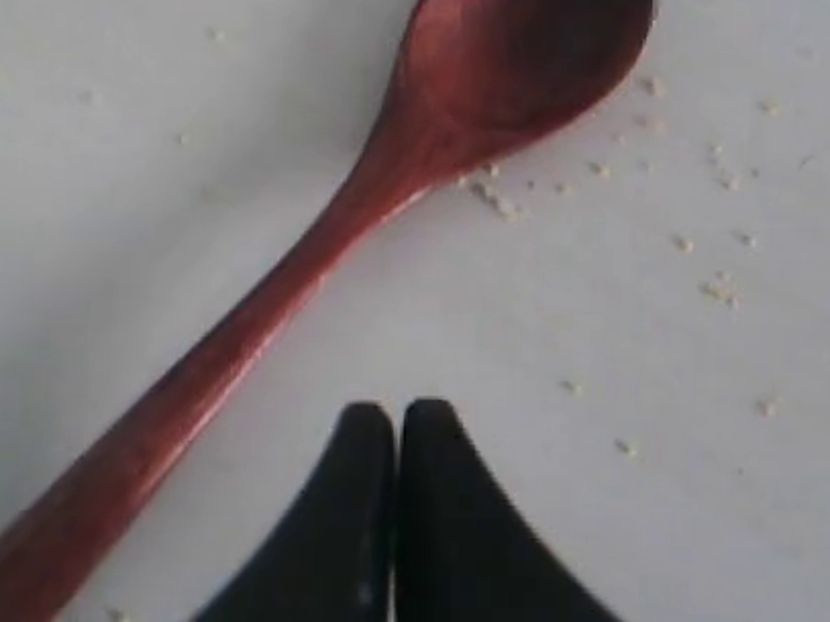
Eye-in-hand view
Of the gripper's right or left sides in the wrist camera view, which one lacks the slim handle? right
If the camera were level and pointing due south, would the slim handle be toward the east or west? east
